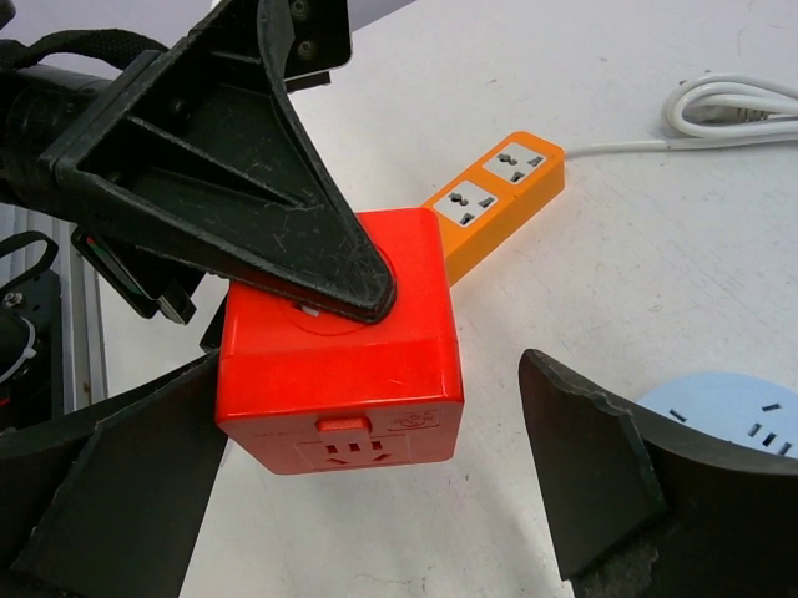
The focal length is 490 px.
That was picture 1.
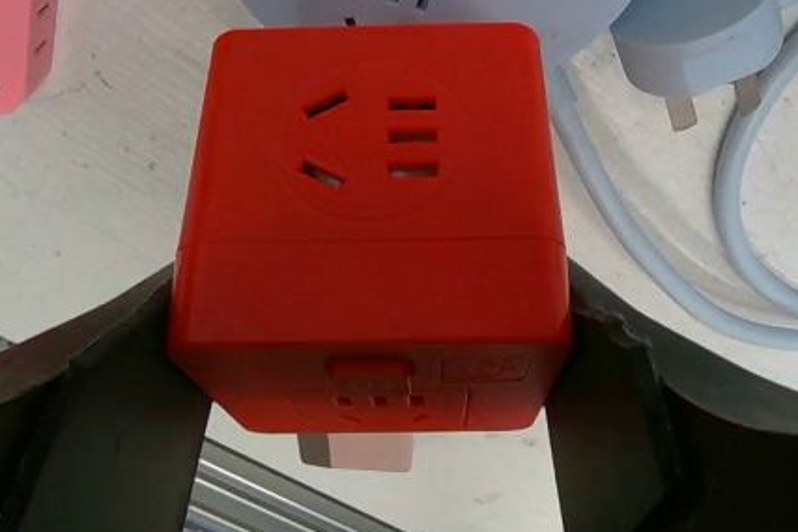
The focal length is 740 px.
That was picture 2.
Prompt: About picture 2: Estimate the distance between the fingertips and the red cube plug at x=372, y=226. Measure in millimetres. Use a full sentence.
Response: Measured from the fingertips, the red cube plug at x=372, y=226 is 41 mm away.

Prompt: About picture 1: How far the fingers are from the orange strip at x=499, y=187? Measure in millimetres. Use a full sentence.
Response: The straight-line distance between the gripper tips and the orange strip at x=499, y=187 is 226 mm.

